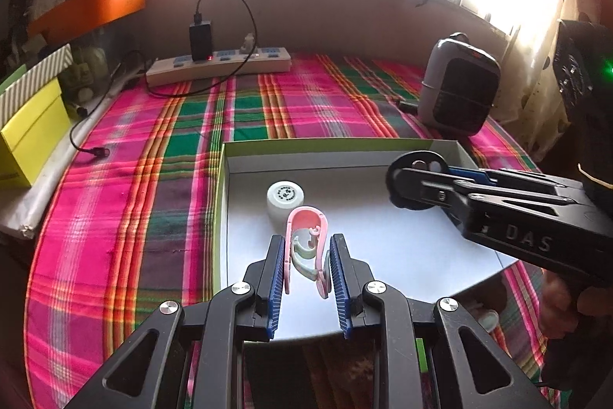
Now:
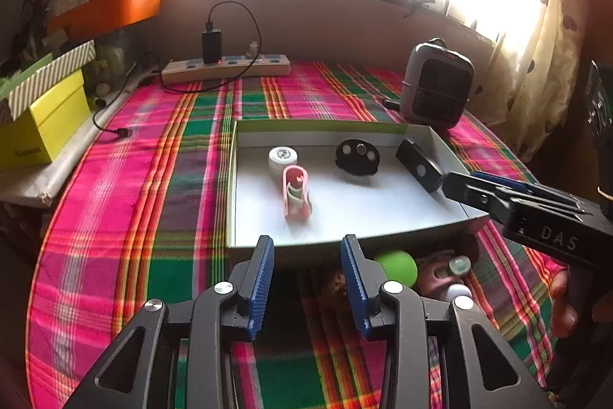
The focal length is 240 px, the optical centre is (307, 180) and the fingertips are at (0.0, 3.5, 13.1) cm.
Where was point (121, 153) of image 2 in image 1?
[97, 179]
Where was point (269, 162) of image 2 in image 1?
[268, 203]
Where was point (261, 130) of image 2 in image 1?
[257, 153]
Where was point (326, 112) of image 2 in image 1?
[334, 120]
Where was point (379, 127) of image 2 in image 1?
[401, 145]
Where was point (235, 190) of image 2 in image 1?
[226, 235]
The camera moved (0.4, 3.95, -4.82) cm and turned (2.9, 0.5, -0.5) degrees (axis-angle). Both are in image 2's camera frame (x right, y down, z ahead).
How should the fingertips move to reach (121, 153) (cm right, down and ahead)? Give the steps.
In image 1: (97, 179)
Lens distortion: too large to triangulate
Depth by eye ≈ 22.8 cm
Right of the camera ≈ -22.6 cm
Down from the camera ≈ -3.3 cm
Offset = (right, down, depth) - fingertips = (-22.6, -3.3, 22.8) - (0.0, 3.5, 13.1) = (-22.6, -6.8, 9.7) cm
Would closing now pinch that exact spot? no
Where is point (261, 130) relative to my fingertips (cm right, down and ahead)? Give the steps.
In image 1: (257, 153)
Lens distortion: small
Corrected for the turn = (257, 153) rotated by (-2.9, -0.5, 0.5) degrees = (255, 165)
Shift in y = 165 - 130 = 35 px
Pixels from centre = 165 - 180 = -15 px
Depth = (focal length × move down - pixels from centre × move ahead) / shift = (240 × 3.95 - (-15) × (-4.82)) / 35 = (948 - 72.3) / 35 = 875.7 / 35 = 25.0 cm
Right of the camera = (x - centre x) × depth / focal length = (261 - 307) × 25.0 / 240 = -4.8 cm
Down from the camera = (y - centre y) × depth / focal length = (130 - 180) × 25.0 / 240 = -5.2 cm
Offset = (right, down, depth) - fingertips = (-4.8, -5.2, 25.0) - (0.0, 3.5, 13.1) = (-4.8, -8.7, 11.9) cm
Would closing now pinch that exact spot? no
